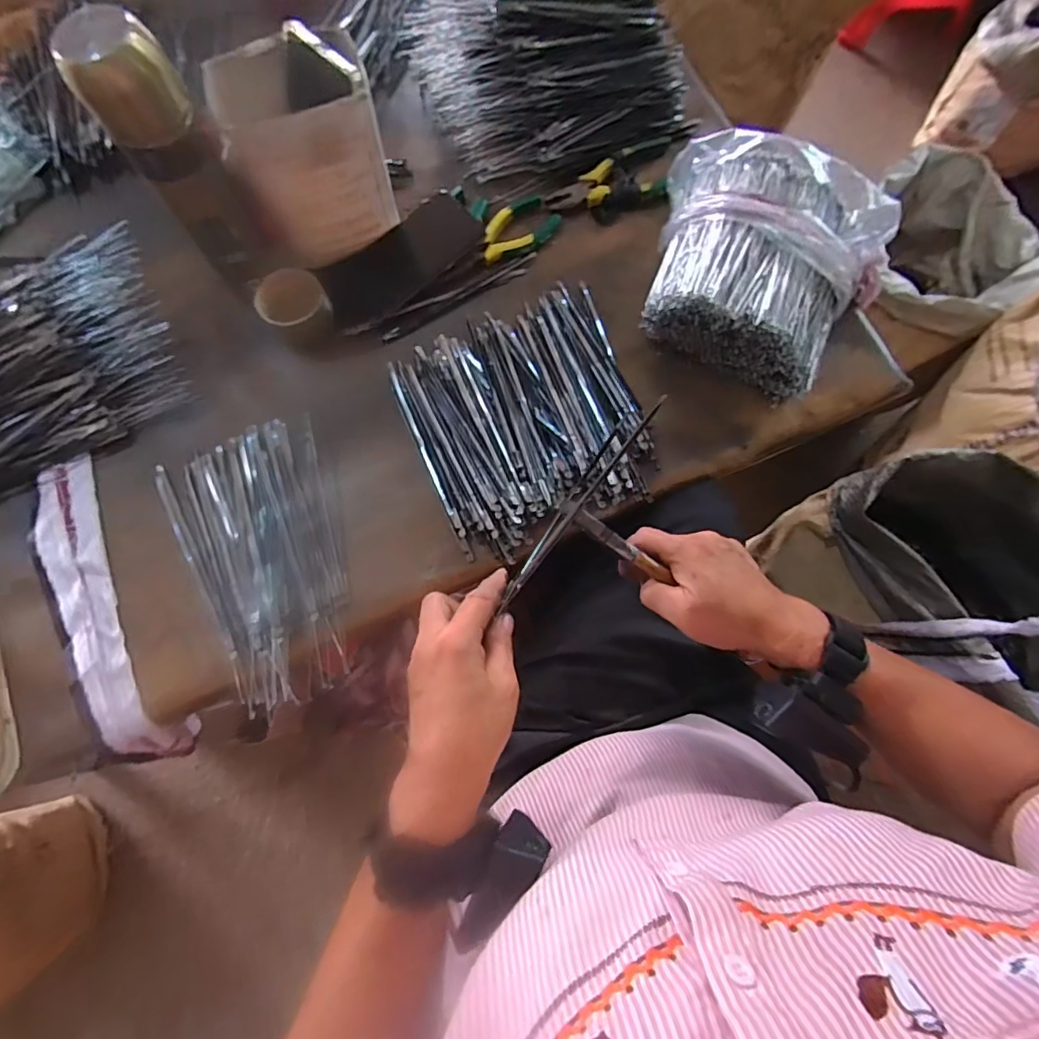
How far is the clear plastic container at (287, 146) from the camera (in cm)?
49.5
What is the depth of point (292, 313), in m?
0.52
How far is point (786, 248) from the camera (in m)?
0.48
